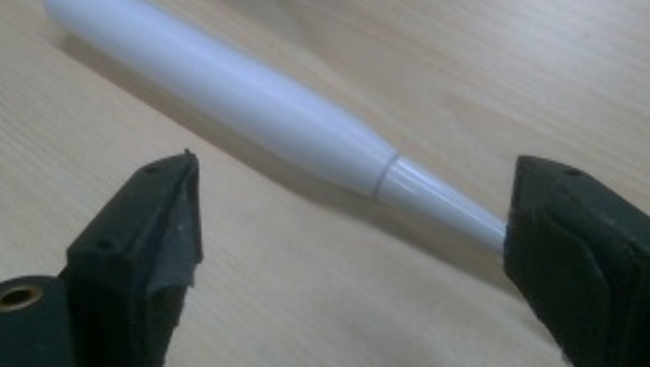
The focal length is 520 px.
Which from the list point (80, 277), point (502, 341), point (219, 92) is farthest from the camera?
point (219, 92)

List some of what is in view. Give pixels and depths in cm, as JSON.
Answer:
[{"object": "white handle", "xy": [219, 87], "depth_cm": 17.6}]

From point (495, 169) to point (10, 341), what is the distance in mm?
159

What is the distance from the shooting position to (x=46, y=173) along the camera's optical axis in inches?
7.09

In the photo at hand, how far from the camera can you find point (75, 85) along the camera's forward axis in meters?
0.200

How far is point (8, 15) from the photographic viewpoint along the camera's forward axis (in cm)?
21.8

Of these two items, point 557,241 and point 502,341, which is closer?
point 557,241

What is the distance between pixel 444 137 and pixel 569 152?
0.144 ft

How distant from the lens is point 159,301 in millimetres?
76

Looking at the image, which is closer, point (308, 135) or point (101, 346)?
point (101, 346)

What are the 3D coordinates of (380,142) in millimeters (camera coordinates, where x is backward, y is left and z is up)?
(-165, -17, 13)

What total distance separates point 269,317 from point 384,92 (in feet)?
0.311

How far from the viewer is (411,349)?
0.504ft

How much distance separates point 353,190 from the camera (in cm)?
17.0

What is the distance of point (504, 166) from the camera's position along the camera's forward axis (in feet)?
0.603

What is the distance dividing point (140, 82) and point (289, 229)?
0.087 m

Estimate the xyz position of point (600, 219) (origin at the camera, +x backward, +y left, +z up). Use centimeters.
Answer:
(-7.6, -3.9, -0.5)

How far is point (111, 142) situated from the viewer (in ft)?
0.613
